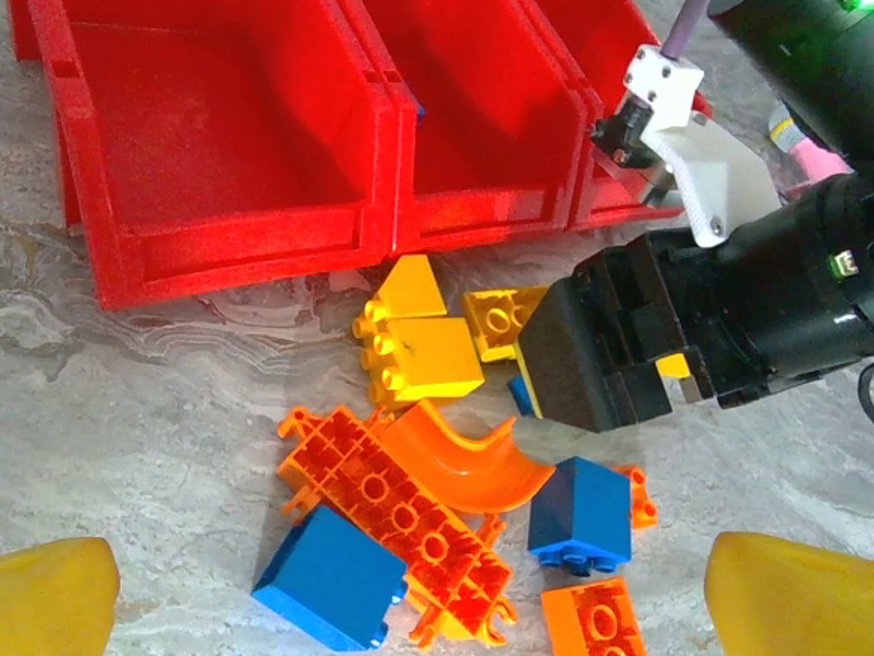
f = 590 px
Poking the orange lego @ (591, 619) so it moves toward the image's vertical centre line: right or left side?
Right.

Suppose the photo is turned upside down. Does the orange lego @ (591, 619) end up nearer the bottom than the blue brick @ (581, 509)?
No.

